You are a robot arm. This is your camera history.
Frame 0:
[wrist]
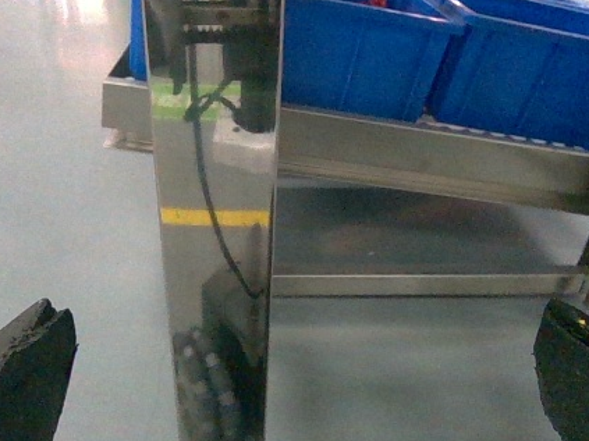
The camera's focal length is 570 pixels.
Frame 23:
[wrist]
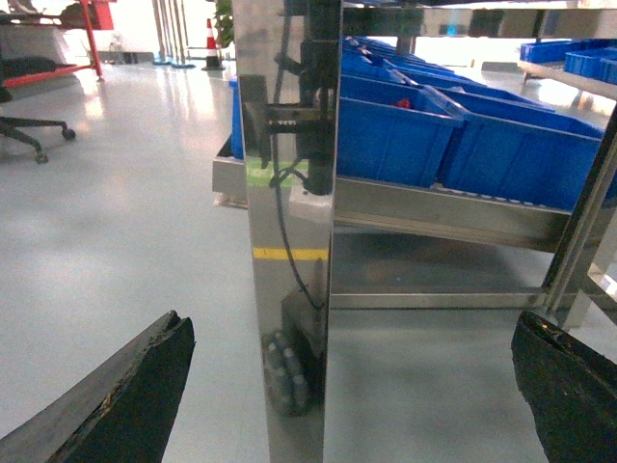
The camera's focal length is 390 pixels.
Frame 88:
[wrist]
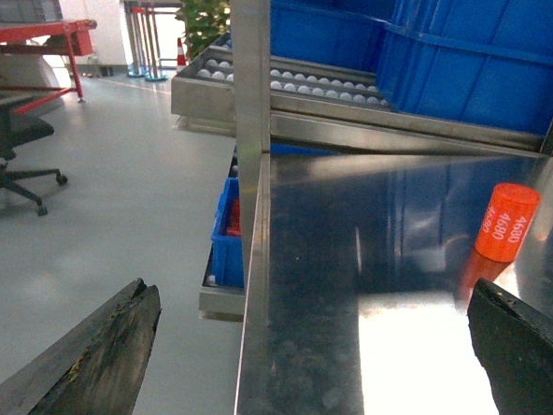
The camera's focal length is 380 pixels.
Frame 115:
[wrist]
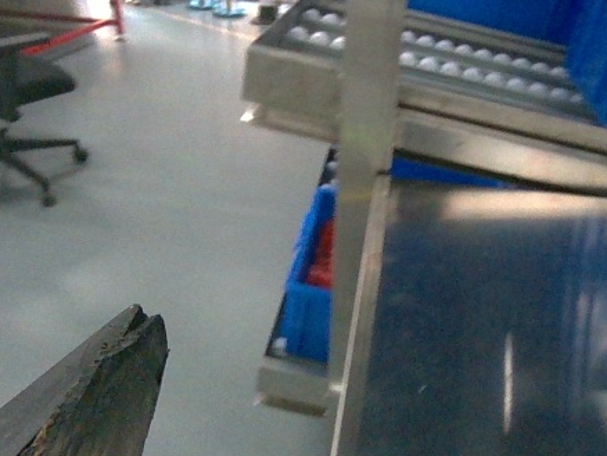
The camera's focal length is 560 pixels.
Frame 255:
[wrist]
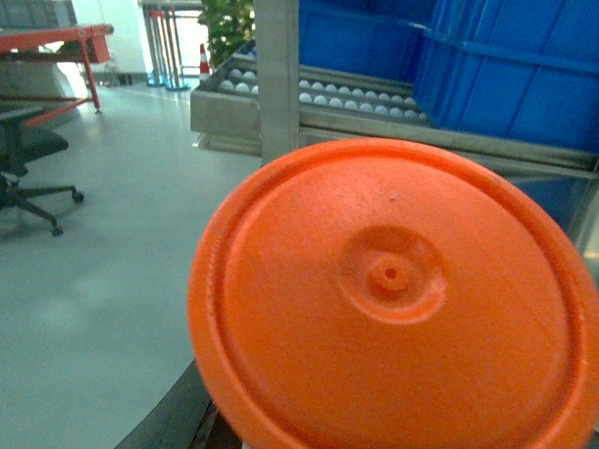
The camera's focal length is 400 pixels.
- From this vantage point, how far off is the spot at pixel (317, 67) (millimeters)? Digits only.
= 1145
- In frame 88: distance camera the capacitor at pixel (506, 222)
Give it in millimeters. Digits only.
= 420
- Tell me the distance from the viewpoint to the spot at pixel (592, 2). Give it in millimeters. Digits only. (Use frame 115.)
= 867
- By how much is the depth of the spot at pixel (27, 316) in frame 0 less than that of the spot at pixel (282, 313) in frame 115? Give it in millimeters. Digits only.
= 1024
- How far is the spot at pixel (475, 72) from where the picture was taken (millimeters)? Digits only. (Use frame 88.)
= 754
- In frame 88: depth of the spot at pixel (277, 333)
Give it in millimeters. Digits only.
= 351
